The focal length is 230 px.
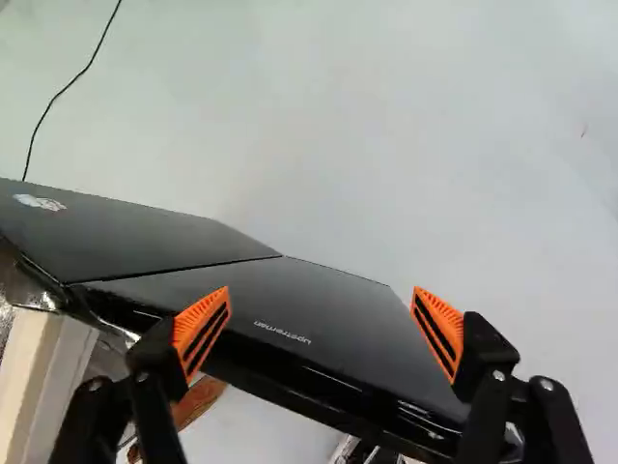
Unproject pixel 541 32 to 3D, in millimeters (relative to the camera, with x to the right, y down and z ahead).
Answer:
(914, -859, 888)

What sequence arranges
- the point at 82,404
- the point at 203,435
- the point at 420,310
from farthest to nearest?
the point at 203,435 > the point at 420,310 > the point at 82,404

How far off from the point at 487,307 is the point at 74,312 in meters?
1.142

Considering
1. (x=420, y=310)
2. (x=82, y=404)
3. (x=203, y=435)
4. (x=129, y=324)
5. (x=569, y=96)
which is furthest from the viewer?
(x=203, y=435)

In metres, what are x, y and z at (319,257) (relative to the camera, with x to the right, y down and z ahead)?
(0.005, 0.068, 1.006)

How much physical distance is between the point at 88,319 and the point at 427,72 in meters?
1.277

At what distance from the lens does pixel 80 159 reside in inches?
48.56

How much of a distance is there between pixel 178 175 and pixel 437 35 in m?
1.328

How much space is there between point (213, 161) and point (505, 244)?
1.307 metres

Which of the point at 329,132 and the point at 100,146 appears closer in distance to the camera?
the point at 329,132

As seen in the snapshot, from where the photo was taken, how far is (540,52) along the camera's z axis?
2.910 ft

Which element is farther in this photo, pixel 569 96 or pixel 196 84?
pixel 196 84

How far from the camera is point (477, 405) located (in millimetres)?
91

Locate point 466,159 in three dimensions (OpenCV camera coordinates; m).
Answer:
(0.598, -0.333, 0.922)

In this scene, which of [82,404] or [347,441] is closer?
[82,404]

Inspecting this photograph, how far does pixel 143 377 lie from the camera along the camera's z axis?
0.102 metres

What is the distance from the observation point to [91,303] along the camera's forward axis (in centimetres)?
23.5

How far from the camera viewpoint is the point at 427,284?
93.3 cm

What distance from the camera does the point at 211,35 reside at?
113.0cm

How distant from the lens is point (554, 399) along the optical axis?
0.300ft

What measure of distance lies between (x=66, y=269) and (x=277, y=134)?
963mm

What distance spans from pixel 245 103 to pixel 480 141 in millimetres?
1038

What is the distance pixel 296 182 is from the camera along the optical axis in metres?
1.032
